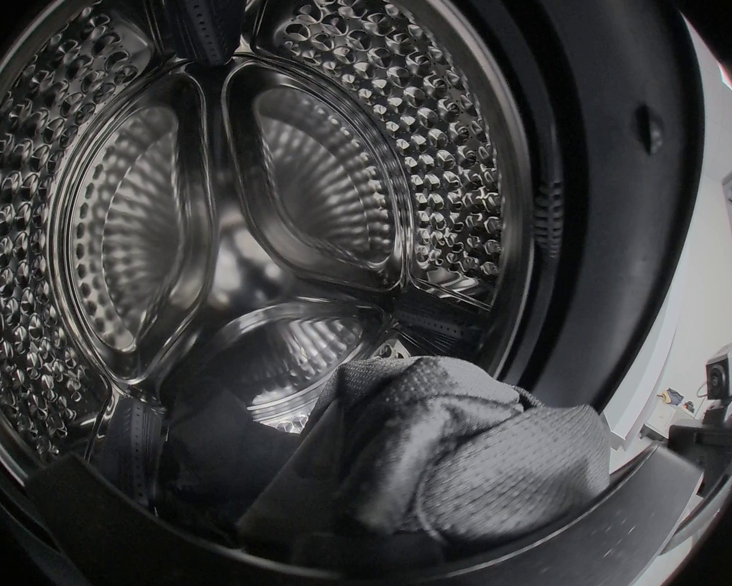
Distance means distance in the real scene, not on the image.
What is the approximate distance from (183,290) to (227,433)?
0.515ft

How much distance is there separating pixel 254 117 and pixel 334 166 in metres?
0.12

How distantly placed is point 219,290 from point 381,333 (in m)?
0.27

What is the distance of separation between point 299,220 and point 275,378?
0.24 m

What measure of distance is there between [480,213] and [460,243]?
5.2 centimetres

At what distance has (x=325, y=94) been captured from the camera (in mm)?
206

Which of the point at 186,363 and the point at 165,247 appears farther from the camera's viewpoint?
the point at 186,363

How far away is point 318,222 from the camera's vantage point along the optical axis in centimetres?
25.4

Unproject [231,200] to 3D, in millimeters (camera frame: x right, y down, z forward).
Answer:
(-134, -93, 178)

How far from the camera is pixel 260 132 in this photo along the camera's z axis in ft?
0.60

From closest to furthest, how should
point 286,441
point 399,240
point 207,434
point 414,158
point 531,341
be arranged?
1. point 531,341
2. point 207,434
3. point 286,441
4. point 414,158
5. point 399,240

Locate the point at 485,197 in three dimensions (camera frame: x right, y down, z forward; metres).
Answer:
(0.138, -0.109, 0.211)

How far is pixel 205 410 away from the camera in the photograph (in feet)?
0.55

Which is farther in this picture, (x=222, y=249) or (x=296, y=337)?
(x=296, y=337)

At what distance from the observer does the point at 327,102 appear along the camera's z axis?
0.22 m

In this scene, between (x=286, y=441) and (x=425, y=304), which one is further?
(x=425, y=304)

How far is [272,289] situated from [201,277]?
7.9 cm

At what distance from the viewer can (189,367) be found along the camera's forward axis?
206 mm

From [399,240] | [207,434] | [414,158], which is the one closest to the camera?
[207,434]

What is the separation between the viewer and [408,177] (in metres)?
0.29

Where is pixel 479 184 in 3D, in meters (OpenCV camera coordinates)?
(0.130, -0.123, 0.208)

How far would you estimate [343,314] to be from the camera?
1.071ft

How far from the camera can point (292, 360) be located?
0.32 metres
